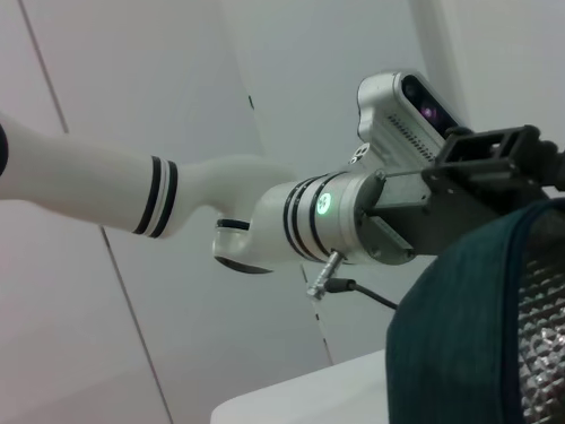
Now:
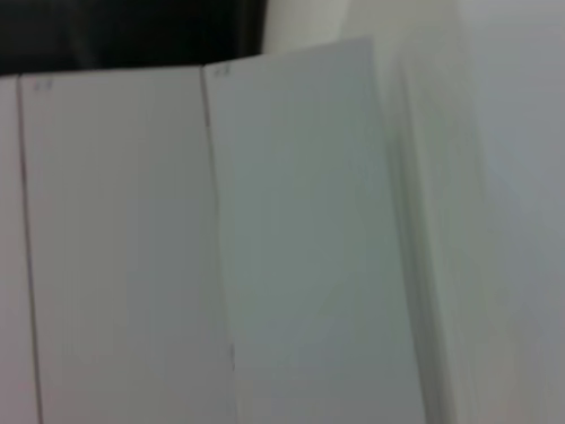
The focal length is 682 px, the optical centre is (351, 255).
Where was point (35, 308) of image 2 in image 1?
[46, 68]
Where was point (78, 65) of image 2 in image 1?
out of view
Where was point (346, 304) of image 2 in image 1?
[350, 21]
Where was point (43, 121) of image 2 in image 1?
out of view
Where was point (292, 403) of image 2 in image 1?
[312, 126]
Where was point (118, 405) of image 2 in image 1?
[150, 151]
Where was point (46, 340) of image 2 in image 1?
[66, 98]
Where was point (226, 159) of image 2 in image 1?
out of view
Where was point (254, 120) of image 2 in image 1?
out of view
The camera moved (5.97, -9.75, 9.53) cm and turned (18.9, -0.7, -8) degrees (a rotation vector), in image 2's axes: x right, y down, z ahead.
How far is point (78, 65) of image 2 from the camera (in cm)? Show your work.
In image 1: out of view, so can't triangulate
Estimated depth ≈ 430.4 cm
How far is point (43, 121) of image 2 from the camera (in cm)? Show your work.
In image 1: out of view, so can't triangulate
Estimated depth ≈ 151.1 cm
